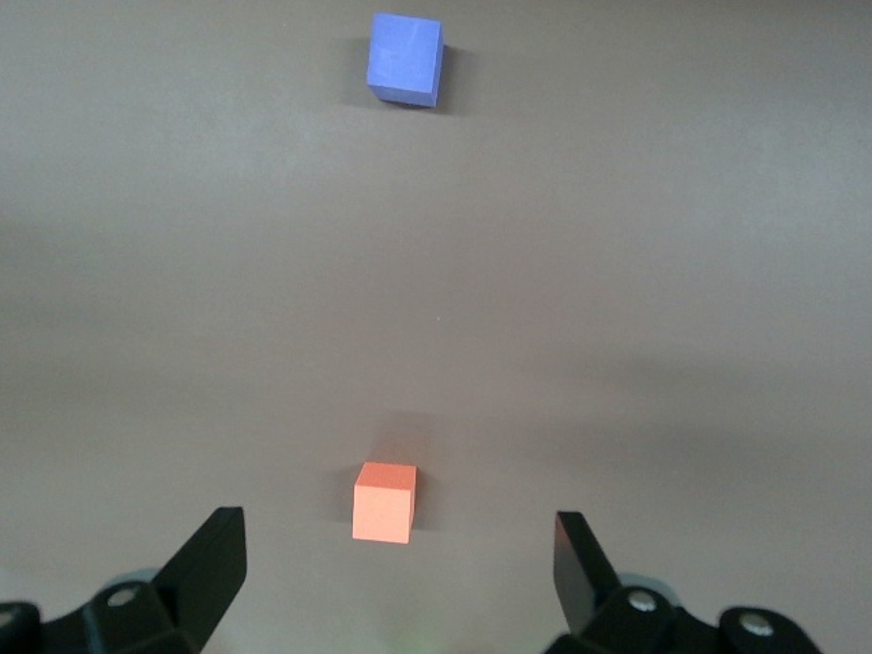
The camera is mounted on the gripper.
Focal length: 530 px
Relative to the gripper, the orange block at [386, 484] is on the left.
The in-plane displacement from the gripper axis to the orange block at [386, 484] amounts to 4 cm to the left and 15 cm down.
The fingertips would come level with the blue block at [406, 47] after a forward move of 33 cm.
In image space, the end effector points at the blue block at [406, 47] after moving up.
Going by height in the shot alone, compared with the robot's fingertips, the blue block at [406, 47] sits higher.
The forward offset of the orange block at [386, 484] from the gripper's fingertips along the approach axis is 39 cm.
